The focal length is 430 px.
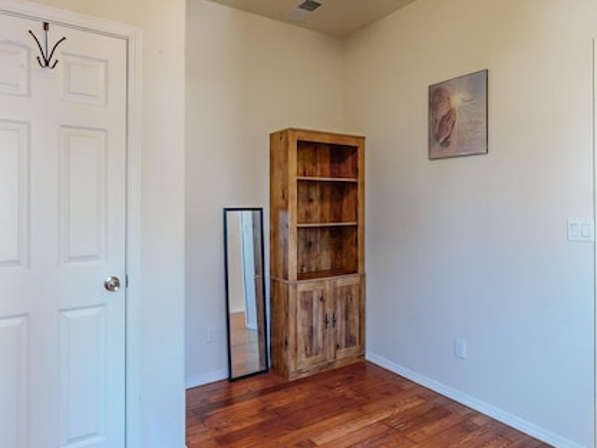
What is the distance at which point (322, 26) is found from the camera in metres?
3.67

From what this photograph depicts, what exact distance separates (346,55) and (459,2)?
1.35 metres

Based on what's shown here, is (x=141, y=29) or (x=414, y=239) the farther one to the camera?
(x=414, y=239)

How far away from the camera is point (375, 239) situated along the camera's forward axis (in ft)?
11.9

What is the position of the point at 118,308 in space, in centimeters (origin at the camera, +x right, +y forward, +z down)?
(-84, 222, 39)

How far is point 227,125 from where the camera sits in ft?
11.3

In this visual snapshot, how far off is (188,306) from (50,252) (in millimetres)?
1392

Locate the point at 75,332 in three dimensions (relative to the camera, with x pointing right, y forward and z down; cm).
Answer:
(-99, 214, 48)

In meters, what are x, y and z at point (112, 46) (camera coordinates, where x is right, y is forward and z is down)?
(-0.86, 2.14, -0.84)

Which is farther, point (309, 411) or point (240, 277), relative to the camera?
point (240, 277)

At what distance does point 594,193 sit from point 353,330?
2.21 metres

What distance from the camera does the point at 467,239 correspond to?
2780 millimetres

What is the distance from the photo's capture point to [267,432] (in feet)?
8.60

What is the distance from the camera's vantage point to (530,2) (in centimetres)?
229

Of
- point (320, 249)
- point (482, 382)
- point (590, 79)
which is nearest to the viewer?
point (590, 79)

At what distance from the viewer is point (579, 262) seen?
2125 millimetres

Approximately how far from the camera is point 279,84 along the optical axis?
12.0ft

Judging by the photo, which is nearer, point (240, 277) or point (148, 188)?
point (148, 188)

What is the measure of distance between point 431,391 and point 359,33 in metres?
3.01

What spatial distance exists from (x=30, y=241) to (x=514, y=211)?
8.15 feet

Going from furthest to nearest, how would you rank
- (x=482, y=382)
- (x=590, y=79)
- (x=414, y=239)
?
(x=414, y=239) > (x=482, y=382) > (x=590, y=79)

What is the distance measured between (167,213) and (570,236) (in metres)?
2.14

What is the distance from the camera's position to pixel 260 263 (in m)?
3.62
